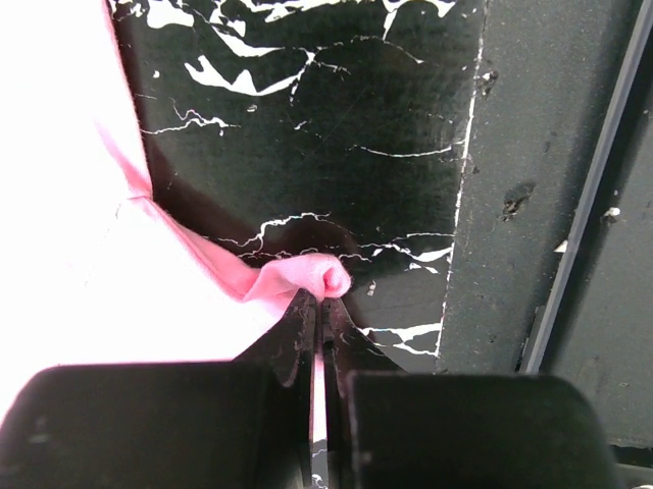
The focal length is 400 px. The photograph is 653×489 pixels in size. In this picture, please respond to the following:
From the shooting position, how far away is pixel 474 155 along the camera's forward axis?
0.128 m

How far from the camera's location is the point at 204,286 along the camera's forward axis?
152 millimetres

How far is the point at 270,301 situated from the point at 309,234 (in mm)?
31

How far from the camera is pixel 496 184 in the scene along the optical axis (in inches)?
5.16

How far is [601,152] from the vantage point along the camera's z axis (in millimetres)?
118

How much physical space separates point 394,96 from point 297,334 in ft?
0.236

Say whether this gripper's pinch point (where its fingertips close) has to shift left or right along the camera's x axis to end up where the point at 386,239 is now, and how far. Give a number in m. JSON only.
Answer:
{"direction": "right", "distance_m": 0.022}

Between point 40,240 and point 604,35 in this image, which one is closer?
point 604,35

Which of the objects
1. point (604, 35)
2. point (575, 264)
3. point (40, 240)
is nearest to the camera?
point (604, 35)

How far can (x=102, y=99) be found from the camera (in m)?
0.127

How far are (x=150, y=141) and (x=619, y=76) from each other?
0.144 metres

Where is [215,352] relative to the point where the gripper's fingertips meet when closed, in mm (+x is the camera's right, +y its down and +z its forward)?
(-46, 26, 21)

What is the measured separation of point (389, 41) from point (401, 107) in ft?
0.059

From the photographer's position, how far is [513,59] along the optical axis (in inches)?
4.40

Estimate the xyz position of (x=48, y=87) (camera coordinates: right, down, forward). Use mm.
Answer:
(-91, -53, 128)

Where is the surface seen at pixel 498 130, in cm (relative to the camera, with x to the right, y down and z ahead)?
(5.3, -3.6, 12.2)

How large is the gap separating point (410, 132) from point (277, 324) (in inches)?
2.67

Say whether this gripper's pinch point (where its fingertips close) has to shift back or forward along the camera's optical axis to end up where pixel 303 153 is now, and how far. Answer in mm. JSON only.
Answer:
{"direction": "back", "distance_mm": 22}

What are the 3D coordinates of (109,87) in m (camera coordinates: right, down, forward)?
(-0.069, -0.051, 0.125)

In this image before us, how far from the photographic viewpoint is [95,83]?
12.5cm

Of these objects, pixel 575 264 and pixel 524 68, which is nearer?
pixel 524 68

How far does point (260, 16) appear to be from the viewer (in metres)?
0.110

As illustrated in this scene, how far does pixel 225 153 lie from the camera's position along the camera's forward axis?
0.133 metres

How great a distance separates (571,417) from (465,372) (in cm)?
15.7

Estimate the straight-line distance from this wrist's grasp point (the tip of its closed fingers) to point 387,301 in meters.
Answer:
0.025

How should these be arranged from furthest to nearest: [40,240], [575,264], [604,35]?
[40,240], [575,264], [604,35]

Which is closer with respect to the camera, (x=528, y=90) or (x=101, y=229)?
(x=528, y=90)
